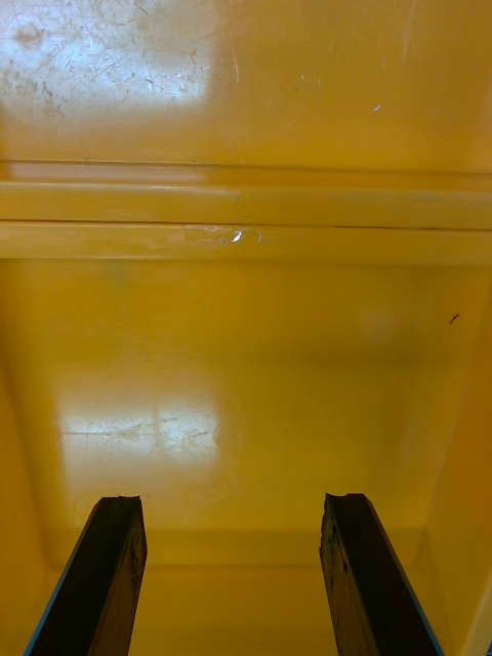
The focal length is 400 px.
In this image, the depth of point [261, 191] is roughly 157 millimeters.
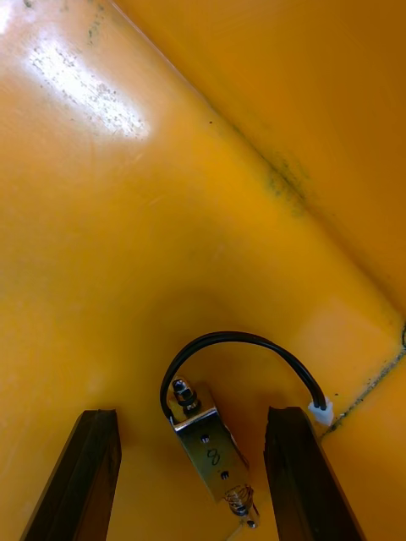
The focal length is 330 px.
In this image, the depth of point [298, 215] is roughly 104 millimeters.
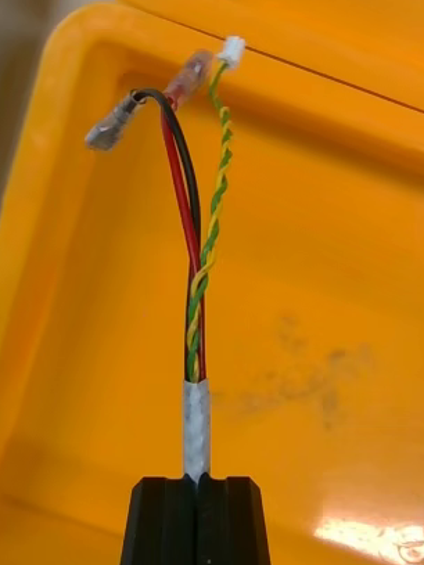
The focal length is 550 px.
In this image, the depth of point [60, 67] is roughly 211 millimeters.
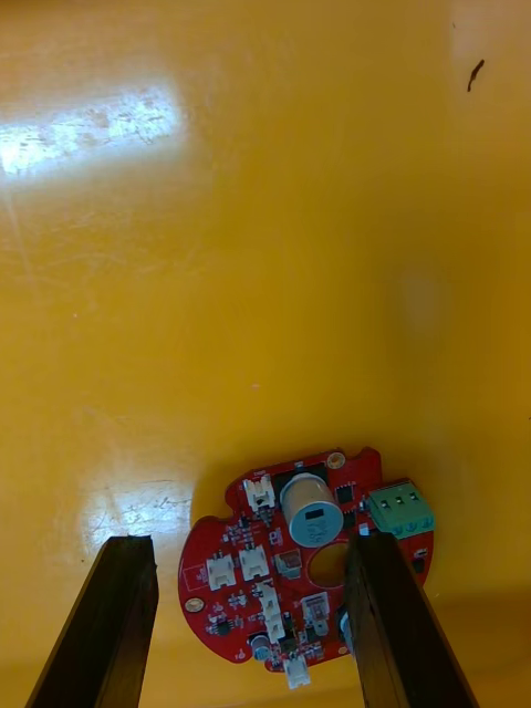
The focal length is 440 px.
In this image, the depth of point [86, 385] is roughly 135 millimeters.
